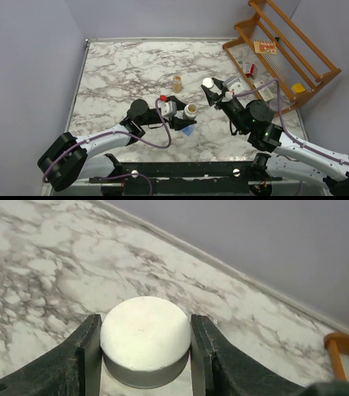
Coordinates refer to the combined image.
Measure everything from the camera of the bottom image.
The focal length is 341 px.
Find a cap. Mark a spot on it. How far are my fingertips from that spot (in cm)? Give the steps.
Where the fingertips would meet: at (148, 322), depth ≈ 14.9 cm
Cap: at (145, 331), depth ≈ 14.0 cm
Ahead = object depth − fingertip depth = 14.0 − 14.9 = -0.9 cm
Right of the fingertips ≈ -0.1 cm
Down from the fingertips ≈ 0.3 cm
Straight-line distance = √(ahead² + right² + down²) = √((-0.9)² + (-0.1)² + 0.3²) = 1.0 cm
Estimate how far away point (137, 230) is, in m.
0.796
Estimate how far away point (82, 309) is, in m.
0.583
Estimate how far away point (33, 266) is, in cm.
63.7
